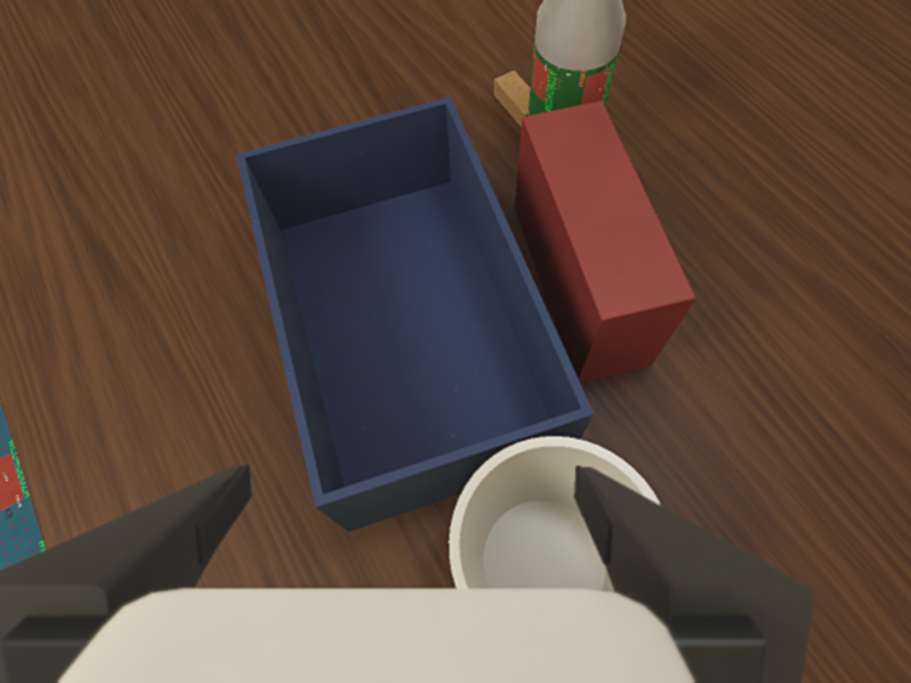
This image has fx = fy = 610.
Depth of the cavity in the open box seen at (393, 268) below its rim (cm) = 8.5
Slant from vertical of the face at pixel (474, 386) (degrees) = 90
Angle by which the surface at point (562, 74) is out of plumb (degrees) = 0
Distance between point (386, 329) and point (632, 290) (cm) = 18.7
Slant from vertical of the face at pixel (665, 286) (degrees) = 90
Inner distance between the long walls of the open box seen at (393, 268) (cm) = 14.7
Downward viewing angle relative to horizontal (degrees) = 65
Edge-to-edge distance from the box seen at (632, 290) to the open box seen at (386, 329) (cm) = 2.4
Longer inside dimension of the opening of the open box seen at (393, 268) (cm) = 24.5
